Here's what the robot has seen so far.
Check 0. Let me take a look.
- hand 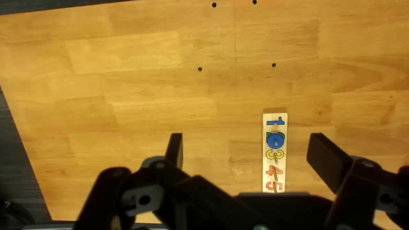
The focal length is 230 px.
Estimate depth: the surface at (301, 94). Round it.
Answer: About 20 inches.
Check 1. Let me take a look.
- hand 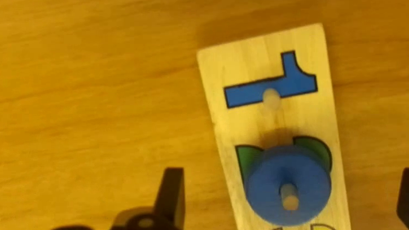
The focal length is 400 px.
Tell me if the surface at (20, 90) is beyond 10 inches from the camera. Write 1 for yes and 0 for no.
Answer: 0
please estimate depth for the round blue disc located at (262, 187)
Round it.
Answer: About 7 inches.
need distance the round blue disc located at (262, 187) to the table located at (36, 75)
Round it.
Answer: About 5 inches.
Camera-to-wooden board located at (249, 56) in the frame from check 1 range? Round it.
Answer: About 7 inches.
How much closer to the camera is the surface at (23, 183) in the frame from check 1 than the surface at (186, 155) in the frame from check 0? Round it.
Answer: 16 inches.
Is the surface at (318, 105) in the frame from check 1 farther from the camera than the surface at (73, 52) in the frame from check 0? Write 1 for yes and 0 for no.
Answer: 0
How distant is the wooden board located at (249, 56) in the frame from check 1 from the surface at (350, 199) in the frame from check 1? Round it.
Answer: About 3 inches.
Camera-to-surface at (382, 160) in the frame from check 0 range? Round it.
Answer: About 21 inches.
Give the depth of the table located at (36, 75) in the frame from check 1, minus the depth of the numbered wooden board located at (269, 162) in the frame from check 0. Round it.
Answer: -15 inches.
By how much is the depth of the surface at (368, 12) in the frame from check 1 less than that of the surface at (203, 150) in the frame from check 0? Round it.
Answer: 17 inches.
